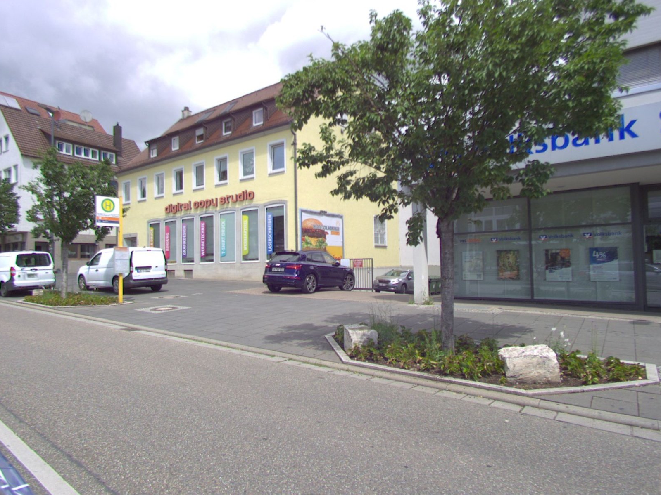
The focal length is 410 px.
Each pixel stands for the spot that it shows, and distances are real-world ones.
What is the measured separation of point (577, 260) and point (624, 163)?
3.20 meters

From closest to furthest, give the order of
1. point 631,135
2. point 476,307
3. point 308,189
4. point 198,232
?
point 631,135 → point 476,307 → point 308,189 → point 198,232

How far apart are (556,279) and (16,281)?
59.8 ft

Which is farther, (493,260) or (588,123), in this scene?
(493,260)

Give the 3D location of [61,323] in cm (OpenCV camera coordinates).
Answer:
(-618, 170, 920)

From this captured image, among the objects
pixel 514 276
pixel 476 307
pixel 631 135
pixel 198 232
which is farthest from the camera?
pixel 198 232

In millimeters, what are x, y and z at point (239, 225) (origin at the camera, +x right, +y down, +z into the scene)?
(-4900, -1127, 21945)

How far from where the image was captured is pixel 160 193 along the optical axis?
26978 mm

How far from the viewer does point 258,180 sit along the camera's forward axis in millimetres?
21234

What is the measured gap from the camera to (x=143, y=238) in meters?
27.3

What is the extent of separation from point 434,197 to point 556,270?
6839 millimetres

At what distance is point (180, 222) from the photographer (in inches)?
985

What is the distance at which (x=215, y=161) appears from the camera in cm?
2331

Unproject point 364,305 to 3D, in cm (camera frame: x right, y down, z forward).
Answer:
(91, 155, 1135)

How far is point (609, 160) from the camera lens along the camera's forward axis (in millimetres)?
8757

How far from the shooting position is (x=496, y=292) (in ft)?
40.4

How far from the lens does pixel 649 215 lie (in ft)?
34.4

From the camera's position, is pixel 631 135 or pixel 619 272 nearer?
pixel 631 135

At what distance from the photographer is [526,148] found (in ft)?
17.8

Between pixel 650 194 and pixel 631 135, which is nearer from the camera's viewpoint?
pixel 631 135

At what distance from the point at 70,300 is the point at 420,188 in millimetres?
11423

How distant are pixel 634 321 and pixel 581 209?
3.78 m

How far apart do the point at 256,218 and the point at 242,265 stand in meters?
2.59
